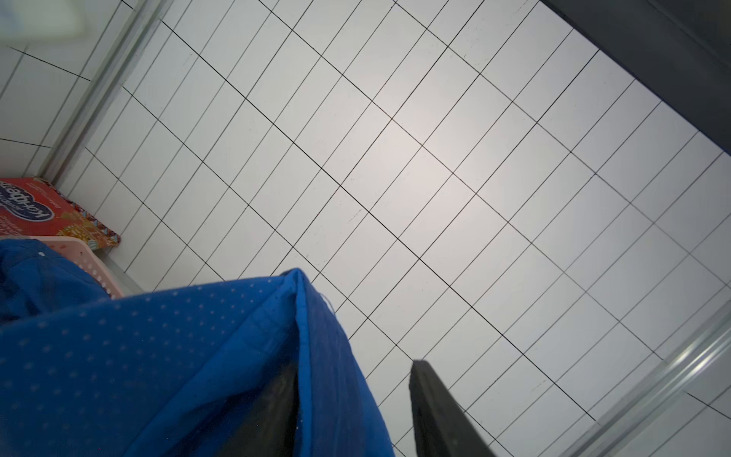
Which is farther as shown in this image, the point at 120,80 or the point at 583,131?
the point at 120,80

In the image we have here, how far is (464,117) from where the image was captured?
1.589ft

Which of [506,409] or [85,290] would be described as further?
[506,409]

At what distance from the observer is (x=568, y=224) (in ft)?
1.55

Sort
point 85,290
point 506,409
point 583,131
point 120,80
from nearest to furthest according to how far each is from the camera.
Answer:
point 85,290
point 583,131
point 506,409
point 120,80

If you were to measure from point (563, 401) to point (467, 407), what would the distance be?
176 mm

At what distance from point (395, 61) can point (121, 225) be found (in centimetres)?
69.1

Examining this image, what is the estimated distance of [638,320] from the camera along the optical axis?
464mm

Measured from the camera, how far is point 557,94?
46.4 cm

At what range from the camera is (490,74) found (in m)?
0.48

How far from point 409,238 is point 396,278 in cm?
8.1

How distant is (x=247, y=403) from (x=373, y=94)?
0.52 metres

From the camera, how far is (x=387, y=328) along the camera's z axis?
20.99 inches

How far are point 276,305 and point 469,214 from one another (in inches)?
18.75

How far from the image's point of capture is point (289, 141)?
53.3cm

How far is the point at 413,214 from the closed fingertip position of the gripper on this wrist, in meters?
0.44

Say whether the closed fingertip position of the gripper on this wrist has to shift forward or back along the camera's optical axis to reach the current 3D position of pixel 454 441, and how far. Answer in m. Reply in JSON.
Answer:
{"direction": "back", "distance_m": 0.036}

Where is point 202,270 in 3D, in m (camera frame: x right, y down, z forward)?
(-0.342, 0.089, 0.575)

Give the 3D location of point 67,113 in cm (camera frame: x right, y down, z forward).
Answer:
(-61.5, -23.0, 54.5)

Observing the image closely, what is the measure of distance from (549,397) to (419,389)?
60.5 centimetres

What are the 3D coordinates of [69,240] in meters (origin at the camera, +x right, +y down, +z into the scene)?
(-0.499, 0.020, 0.446)

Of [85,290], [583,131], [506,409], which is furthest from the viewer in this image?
[506,409]

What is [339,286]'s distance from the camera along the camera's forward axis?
1.776 feet

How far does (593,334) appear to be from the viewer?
47.7 cm

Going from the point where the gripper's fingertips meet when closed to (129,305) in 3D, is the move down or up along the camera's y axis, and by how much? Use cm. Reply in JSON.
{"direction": "up", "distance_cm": 3.1}

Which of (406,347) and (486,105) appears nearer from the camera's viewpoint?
(486,105)

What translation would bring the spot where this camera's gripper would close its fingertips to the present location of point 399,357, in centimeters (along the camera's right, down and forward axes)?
(9.2, 20.1, 43.9)
